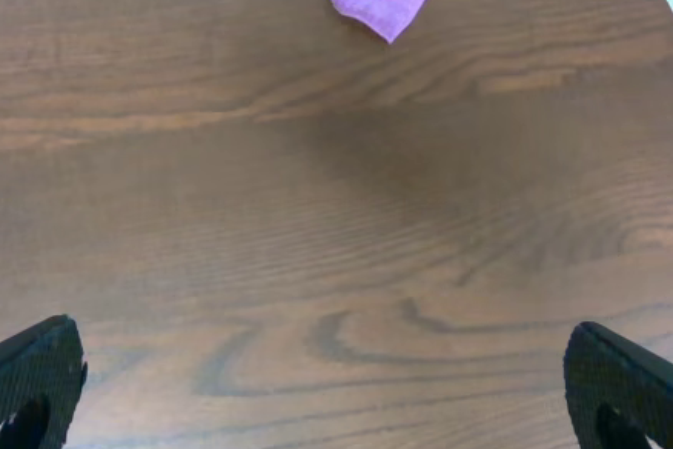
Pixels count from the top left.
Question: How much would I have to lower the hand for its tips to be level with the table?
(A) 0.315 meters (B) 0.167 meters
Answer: A

